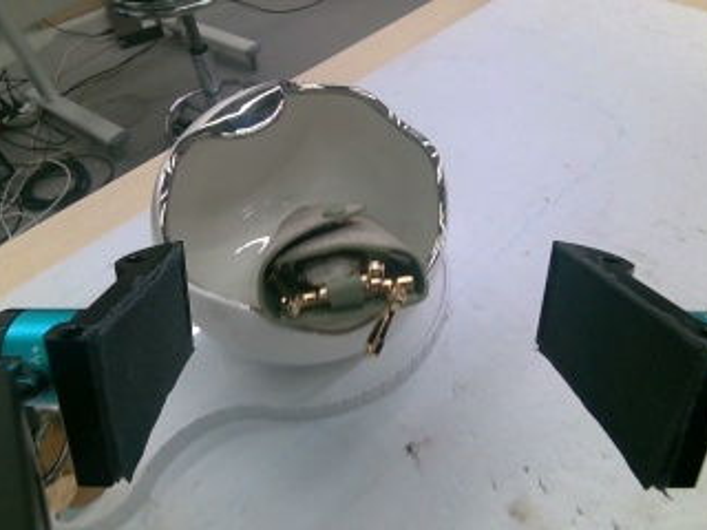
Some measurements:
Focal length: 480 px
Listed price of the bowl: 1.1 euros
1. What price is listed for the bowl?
1.1 euros
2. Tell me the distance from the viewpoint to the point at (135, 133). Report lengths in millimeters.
1480 mm
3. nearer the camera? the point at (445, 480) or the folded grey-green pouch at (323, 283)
the folded grey-green pouch at (323, 283)
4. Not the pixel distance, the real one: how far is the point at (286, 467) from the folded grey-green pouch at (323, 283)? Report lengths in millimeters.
106 mm
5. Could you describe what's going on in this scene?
Two black gripper pads frame a white bowl with a shiny silver rim, which holds a rolled grey-green item with gold-coloured metal fittings. The bowl sits on a pale, slightly stained tabletop. Behind it, cables and the metal bases of furniture are visible on a grey floor.
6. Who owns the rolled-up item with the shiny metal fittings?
I can't tell from the photo who owns it.
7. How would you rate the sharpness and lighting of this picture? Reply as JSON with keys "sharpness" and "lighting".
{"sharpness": "slightly soft", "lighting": "indoor, adequate"}
